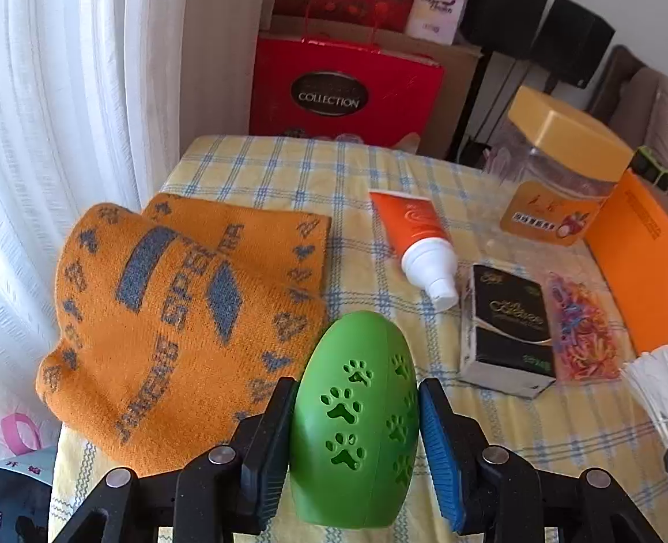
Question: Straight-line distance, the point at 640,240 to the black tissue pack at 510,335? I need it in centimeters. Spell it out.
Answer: Nineteen centimetres.

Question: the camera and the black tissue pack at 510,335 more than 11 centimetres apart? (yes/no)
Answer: Yes.

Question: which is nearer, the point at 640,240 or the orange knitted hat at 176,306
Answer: The orange knitted hat at 176,306.

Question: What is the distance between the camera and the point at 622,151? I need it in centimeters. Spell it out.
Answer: Eighteen centimetres.

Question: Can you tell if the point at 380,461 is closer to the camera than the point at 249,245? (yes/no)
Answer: Yes.

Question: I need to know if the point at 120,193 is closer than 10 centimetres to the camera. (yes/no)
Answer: No.

